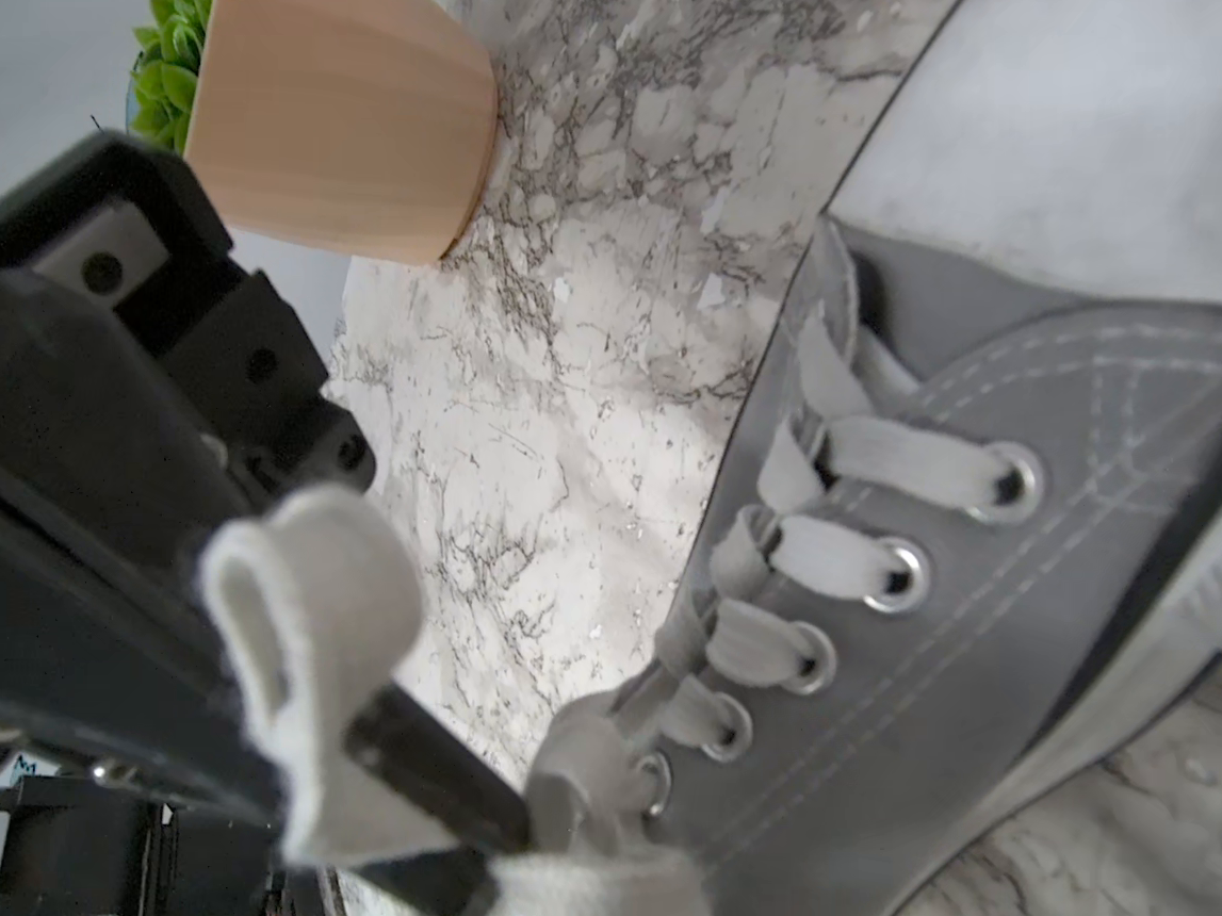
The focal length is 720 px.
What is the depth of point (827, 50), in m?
0.179
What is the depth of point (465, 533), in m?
0.315
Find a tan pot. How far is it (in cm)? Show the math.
Location: (347, 97)
Endpoints: (204, 53), (497, 109)
Apparent span = √((497 - 204)² + (109 - 53)²) = 298 px
True span ≈ 12.7 cm
Distance = focal length · true span / apparent span = 720 · 12.7 / 298 = 30.7 cm
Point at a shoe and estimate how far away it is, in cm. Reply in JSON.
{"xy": [1136, 279], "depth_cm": 7.9}
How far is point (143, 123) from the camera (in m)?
0.332
